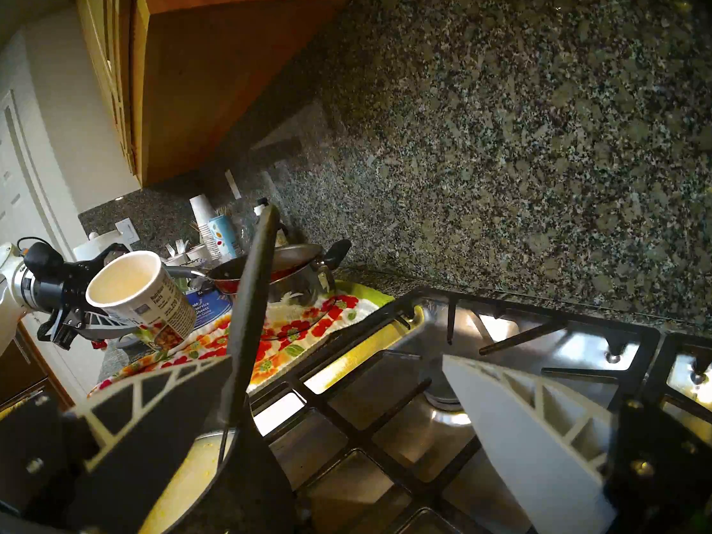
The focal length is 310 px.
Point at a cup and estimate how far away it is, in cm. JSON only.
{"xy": [159, 320], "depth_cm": 30.6}
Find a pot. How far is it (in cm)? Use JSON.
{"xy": [301, 287], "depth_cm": 51.7}
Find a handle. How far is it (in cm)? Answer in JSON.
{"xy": [335, 254], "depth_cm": 51.4}
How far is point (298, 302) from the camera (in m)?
0.53
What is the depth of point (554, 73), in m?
0.26
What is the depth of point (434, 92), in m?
0.37
